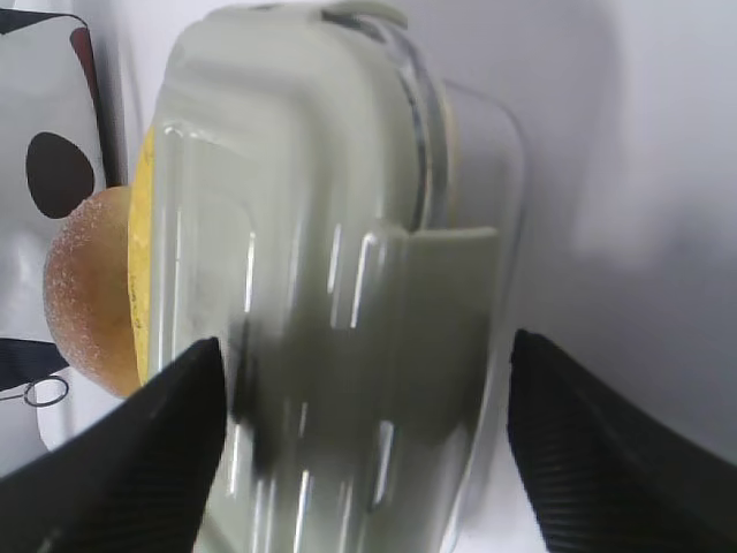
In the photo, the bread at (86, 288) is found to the left of the gripper.
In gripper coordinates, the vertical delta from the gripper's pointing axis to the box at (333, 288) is 31 mm up.
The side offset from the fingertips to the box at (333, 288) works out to 5 mm left.
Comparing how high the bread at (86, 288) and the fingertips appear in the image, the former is higher.
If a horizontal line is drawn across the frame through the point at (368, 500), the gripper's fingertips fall above it.
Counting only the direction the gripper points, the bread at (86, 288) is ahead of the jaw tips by 154 mm.
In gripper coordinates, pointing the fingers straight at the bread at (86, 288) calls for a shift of 136 mm left and 58 mm down.
